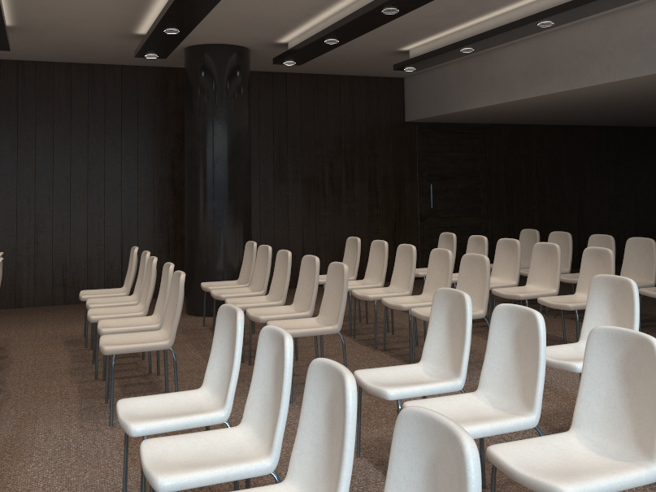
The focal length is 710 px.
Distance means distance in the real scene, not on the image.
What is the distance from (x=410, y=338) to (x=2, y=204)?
5.74m

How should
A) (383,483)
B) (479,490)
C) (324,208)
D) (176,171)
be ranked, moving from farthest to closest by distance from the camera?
1. (324,208)
2. (176,171)
3. (383,483)
4. (479,490)

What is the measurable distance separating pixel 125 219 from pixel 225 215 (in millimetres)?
1993

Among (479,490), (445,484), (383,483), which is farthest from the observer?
(383,483)

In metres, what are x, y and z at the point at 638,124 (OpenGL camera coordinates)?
(5.38, 2.10, -12.22)

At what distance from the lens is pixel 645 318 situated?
786 cm

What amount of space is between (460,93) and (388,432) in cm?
616

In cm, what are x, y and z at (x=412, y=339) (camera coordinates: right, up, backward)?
(68, -74, -595)

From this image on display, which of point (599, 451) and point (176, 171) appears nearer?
point (599, 451)

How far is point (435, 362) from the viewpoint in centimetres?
401

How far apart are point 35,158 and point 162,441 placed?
714cm

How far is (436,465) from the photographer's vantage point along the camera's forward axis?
184 cm

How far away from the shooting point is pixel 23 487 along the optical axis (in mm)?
3720

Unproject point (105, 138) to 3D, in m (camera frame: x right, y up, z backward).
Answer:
(-2.97, 1.42, -9.35)

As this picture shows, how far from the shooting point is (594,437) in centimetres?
289

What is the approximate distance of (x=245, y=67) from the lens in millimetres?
8331

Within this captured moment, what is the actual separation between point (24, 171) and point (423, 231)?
5.86 m

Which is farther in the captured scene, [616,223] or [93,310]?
[616,223]

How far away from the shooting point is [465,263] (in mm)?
5974

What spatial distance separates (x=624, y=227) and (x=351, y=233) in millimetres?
5292

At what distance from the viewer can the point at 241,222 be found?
330 inches

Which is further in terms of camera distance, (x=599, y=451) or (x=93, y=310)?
(x=93, y=310)

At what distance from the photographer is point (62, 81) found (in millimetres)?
9092
